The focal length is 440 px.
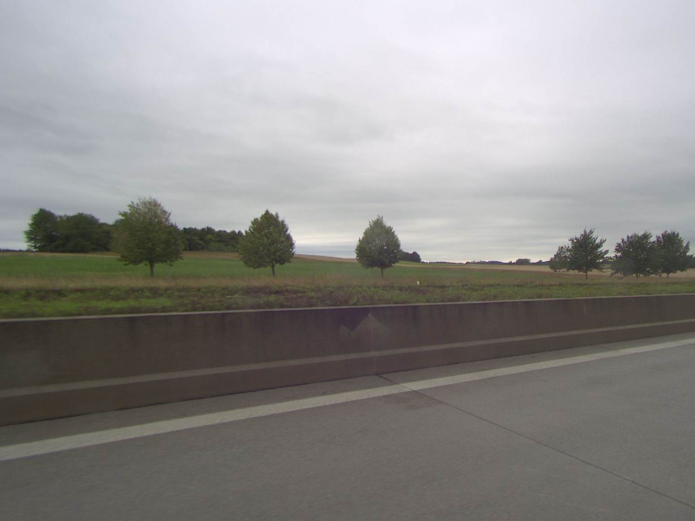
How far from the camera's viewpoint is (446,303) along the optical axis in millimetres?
6889

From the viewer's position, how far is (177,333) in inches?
196

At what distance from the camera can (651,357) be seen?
696 centimetres

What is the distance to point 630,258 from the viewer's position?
6621 centimetres

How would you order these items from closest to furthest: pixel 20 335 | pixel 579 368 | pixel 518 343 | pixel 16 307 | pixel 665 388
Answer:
pixel 20 335
pixel 16 307
pixel 665 388
pixel 579 368
pixel 518 343

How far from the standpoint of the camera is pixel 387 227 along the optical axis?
145 feet

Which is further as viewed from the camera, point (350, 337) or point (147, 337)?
point (350, 337)

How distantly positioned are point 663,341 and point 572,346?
2.35 meters

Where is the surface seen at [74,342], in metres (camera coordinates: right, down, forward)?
(-2.66, 0.78, 4.48)

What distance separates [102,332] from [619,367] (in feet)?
22.4

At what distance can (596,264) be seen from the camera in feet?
199

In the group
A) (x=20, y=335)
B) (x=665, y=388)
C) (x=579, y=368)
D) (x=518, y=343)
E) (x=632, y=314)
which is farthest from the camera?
(x=632, y=314)

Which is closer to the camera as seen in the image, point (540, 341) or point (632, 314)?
point (540, 341)

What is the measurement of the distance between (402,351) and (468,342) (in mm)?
1316

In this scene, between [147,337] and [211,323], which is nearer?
[147,337]

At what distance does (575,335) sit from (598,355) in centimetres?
109

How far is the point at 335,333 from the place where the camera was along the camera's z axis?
587cm

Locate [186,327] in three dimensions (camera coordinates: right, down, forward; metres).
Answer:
(-1.77, 0.72, 5.00)

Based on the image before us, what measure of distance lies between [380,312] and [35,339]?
12.7 ft

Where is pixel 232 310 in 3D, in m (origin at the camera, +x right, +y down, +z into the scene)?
(-1.35, 0.57, 5.30)

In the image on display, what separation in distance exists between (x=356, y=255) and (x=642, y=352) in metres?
37.9

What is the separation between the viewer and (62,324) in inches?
175

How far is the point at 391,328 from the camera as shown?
629 centimetres
